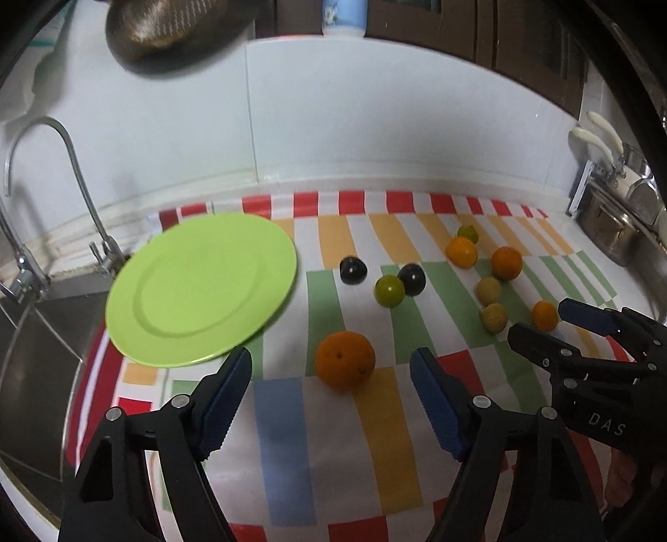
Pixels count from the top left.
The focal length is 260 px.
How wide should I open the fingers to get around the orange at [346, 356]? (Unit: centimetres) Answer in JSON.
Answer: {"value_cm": 4.1}
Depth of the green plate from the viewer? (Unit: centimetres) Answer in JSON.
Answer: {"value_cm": 24.6}
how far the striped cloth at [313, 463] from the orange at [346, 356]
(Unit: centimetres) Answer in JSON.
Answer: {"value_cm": 7.6}
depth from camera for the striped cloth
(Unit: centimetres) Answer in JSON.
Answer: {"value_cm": 13.5}
